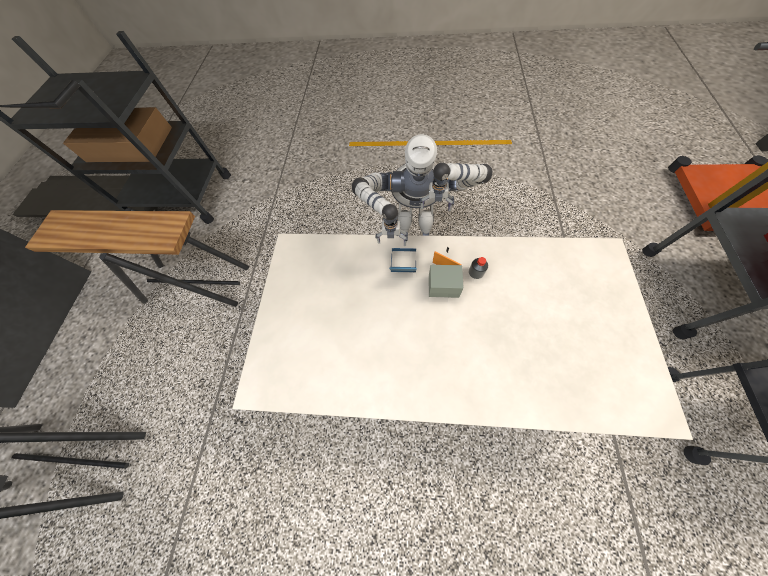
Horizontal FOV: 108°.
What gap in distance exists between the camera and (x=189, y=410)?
208.9 cm

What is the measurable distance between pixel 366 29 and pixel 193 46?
8.950 ft

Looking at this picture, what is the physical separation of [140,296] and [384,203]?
2384 mm

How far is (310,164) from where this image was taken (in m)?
3.106

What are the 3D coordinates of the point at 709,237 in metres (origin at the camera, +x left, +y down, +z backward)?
(-2.827, -0.439, -2.431)

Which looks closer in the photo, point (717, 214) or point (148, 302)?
point (717, 214)

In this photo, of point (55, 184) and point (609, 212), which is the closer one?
point (609, 212)

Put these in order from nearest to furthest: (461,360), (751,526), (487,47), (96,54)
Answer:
(461,360) → (751,526) → (487,47) → (96,54)

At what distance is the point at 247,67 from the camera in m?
4.013

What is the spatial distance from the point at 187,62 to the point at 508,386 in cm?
592.5

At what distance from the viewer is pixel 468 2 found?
3741 mm

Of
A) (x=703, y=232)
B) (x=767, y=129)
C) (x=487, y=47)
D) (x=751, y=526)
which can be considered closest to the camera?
(x=751, y=526)

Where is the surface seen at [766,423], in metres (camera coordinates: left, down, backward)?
(-1.898, 0.672, -1.389)

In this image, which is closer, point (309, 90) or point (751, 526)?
point (751, 526)

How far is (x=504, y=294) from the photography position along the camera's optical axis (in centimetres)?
147.4

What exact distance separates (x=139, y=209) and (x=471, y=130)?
3.622 meters

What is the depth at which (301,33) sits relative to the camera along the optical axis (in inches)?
163.71

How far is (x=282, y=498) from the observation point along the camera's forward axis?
71.80 inches

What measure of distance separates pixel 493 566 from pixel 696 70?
5.569 m

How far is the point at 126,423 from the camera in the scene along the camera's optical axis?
2077 mm

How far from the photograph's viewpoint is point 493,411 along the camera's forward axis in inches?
49.02

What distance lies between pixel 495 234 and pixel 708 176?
1966 millimetres

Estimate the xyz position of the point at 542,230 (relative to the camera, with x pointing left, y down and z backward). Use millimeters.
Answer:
(-1452, -527, -2563)
